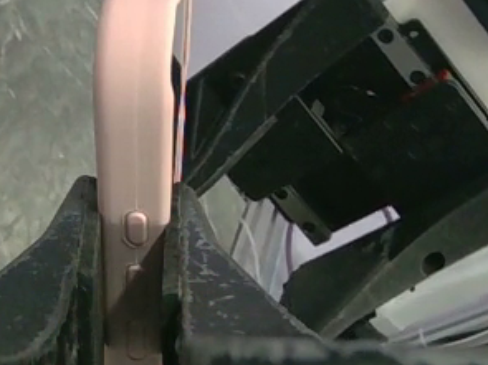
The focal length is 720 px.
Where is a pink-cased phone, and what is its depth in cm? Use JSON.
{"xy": [144, 14], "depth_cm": 10.9}
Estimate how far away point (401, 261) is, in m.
0.258
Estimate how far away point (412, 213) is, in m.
0.276
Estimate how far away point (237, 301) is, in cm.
8.5
